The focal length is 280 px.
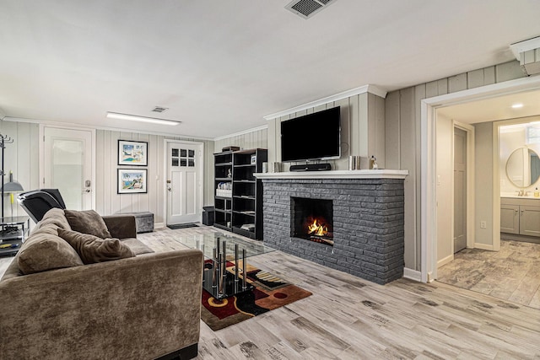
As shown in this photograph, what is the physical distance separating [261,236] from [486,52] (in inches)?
169

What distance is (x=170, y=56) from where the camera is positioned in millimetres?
2543

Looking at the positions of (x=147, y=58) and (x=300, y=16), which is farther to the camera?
(x=147, y=58)

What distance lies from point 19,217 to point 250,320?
4.49 metres

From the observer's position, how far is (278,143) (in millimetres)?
4633

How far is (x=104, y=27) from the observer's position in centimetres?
203

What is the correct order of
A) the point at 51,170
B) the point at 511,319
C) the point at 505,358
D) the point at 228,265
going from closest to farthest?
the point at 505,358 → the point at 511,319 → the point at 228,265 → the point at 51,170

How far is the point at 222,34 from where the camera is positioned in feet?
7.06

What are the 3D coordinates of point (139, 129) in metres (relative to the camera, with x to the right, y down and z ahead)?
(-2.91, -1.13, 6.16)

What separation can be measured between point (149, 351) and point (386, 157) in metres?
3.18

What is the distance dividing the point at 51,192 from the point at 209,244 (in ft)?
9.03

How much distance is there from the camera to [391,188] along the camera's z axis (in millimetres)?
3180

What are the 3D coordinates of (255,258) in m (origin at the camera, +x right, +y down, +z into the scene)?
(-0.22, 1.14, 4.02)

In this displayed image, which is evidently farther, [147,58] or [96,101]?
[96,101]

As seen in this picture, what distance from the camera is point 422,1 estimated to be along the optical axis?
68.2 inches

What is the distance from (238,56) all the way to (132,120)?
3408mm

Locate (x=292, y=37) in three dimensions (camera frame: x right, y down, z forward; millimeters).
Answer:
(178, -1135, 2195)

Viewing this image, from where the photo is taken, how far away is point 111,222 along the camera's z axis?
3400mm

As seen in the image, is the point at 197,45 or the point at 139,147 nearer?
the point at 197,45

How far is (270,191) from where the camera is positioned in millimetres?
4719

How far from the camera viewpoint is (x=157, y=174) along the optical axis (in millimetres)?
6637

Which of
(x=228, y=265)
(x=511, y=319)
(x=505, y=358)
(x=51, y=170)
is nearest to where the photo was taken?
(x=505, y=358)

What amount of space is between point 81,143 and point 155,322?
5.44m
